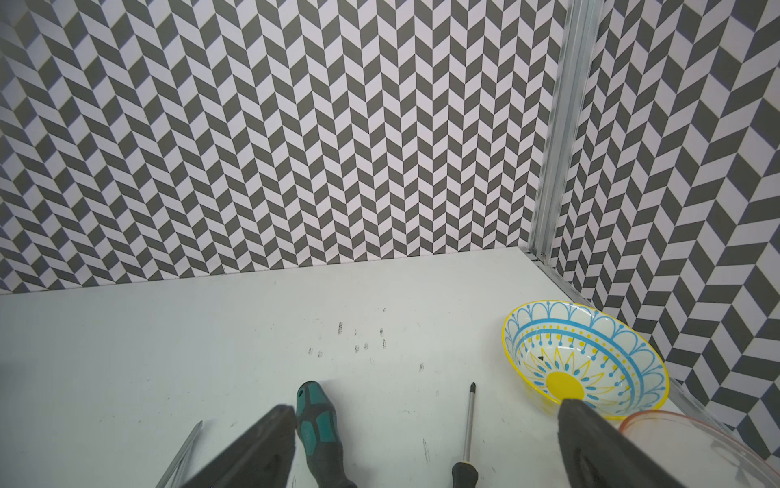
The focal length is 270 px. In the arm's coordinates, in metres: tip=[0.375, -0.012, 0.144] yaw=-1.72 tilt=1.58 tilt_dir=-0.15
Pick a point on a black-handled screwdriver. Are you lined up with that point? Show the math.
Black-handled screwdriver: pixel (469, 421)
Going straight down, the gripper lands: below the image
Error right in the image ≈ 0.042 m
Error up in the image ≈ 0.086 m
Image right, in the arm's axes = (cos(yaw), sin(yaw)) = (cos(-1.72), sin(-1.72)) = (-0.149, -0.989)
Image up, in the arm's axes = (-sin(yaw), cos(yaw)) = (0.989, -0.149)
Move = error right × image right + error up × image up = 0.042 × (-0.149, -0.989) + 0.086 × (0.989, -0.149) = (0.079, -0.054) m
Target = tip + move = (0.375, -0.012) + (0.079, -0.054) = (0.454, -0.066) m
Length of the move = √(0.079² + (-0.054)²) = 0.096 m
Lined up (within 0.02 m)? 0.096 ≥ 0.02, so no
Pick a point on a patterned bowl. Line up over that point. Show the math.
Patterned bowl: pixel (586, 363)
Going straight down, the gripper lands: below the image
Error right in the image ≈ 0.161 m
Error up in the image ≈ 0.131 m
Image right, in the arm's axes = (cos(yaw), sin(yaw)) = (cos(-1.72), sin(-1.72)) = (-0.149, -0.989)
Image up, in the arm's axes = (-sin(yaw), cos(yaw)) = (0.989, -0.149)
Move = error right × image right + error up × image up = 0.161 × (-0.149, -0.989) + 0.131 × (0.989, -0.149) = (0.106, -0.179) m
Target = tip + move = (0.375, -0.012) + (0.106, -0.179) = (0.481, -0.191) m
Length of the move = √(0.106² + (-0.179)²) = 0.208 m
Already lined up (within 0.02 m)? 0.208 ≥ 0.02, so no
